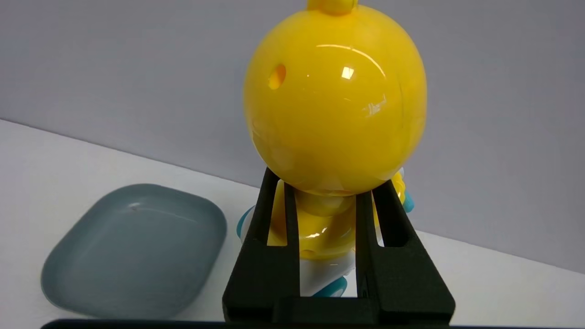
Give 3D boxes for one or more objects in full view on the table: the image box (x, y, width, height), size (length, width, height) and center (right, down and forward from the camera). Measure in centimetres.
1. gray plastic plate: [41, 184, 186, 135], [13.5, 12.9, 2.1], [-14.3, 8.0, 28.9] cm

